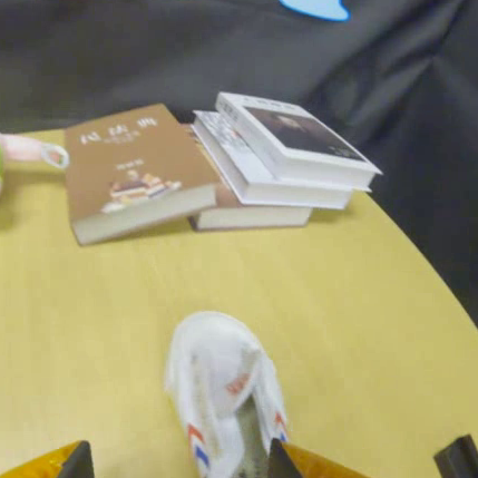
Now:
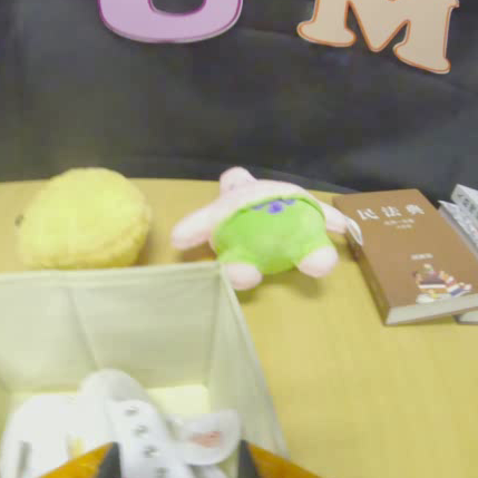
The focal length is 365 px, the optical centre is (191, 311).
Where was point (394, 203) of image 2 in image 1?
[126, 121]
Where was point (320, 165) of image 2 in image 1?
[85, 106]
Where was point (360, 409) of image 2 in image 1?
[23, 338]
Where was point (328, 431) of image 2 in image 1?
out of view
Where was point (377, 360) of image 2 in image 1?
[56, 283]
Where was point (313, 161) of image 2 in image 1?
[77, 103]
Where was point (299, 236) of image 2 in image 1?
out of view
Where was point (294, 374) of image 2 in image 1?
out of view
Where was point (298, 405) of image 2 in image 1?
out of view
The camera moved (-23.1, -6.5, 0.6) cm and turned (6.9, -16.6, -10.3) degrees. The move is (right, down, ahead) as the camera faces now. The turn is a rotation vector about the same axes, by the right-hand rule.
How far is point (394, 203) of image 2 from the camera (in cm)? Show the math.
In image 1: (126, 121)
Lens distortion: too large to triangulate
Estimated depth ≈ 52.5 cm
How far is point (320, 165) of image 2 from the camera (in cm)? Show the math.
In image 1: (85, 106)
Lens distortion: too large to triangulate
Estimated depth ≈ 73.0 cm
